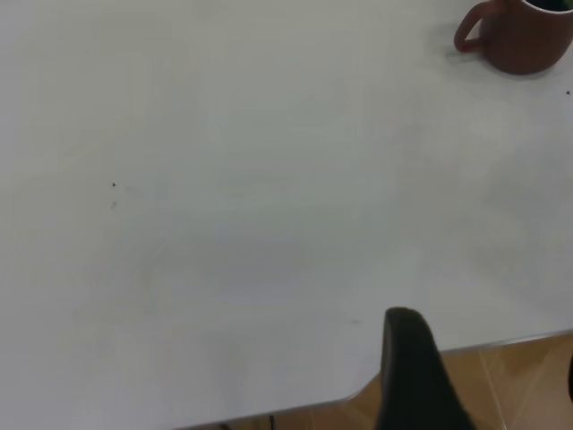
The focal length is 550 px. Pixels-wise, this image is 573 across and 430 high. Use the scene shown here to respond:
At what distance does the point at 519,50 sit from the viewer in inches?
22.24

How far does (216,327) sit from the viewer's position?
18.72 inches

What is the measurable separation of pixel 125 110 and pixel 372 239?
288 mm

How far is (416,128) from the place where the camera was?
0.57 metres

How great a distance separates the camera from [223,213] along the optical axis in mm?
523

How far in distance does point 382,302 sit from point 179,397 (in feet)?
0.62

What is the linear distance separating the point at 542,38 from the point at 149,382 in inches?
19.16

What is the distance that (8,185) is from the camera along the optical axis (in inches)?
21.06

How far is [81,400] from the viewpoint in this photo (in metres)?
0.45

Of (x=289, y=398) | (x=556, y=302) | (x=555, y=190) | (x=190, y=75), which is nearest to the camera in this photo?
(x=289, y=398)

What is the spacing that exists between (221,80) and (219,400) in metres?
0.33

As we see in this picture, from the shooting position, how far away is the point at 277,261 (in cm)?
50.2

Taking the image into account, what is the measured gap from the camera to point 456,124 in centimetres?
56.8

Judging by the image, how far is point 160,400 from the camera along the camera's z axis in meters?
0.45

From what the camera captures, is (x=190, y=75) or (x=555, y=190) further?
(x=190, y=75)

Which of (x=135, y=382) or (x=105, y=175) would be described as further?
(x=105, y=175)

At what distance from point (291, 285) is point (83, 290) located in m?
0.18

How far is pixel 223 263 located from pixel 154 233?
0.238ft

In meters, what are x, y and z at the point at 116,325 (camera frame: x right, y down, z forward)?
(-0.151, 0.090, 0.476)

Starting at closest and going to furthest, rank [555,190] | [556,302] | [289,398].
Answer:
[289,398], [556,302], [555,190]

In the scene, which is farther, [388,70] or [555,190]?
[388,70]

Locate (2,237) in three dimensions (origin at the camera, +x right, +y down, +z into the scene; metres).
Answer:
(-0.268, 0.015, 0.511)

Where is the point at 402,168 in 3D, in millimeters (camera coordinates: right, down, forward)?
(109, -52, 545)
